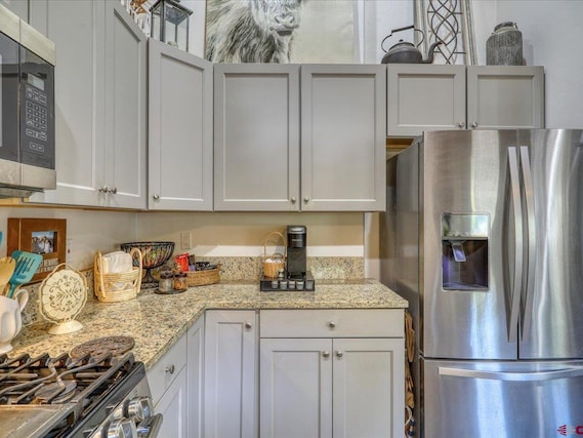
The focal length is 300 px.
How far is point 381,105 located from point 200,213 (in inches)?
56.0

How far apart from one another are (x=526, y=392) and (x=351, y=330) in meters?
0.85

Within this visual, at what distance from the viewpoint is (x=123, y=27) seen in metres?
1.43

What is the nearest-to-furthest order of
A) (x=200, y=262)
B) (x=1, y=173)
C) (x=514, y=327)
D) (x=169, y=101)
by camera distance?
(x=1, y=173), (x=514, y=327), (x=169, y=101), (x=200, y=262)

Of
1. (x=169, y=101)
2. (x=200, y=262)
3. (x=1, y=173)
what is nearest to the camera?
(x=1, y=173)

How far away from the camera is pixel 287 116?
1822 millimetres

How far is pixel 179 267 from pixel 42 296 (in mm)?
822

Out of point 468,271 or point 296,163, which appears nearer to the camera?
point 468,271

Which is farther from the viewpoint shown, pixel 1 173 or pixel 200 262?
pixel 200 262

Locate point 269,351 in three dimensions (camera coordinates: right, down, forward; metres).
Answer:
(-0.11, 0.69, 1.56)

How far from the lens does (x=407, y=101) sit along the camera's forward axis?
1826 mm

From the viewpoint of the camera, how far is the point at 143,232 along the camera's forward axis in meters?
2.18

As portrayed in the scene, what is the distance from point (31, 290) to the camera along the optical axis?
1.28 meters

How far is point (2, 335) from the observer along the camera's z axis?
0.94m

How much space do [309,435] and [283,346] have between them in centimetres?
47

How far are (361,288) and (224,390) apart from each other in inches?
37.2

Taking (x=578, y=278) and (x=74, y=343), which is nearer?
(x=74, y=343)

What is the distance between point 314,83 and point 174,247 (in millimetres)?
1423

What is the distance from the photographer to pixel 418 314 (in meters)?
1.52

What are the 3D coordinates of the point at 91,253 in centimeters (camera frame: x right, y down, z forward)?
(-113, 20, 170)

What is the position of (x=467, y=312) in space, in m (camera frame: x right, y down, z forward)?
(0.85, 0.45, 1.44)

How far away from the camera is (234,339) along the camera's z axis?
1575 mm

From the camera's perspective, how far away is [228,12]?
2.16m
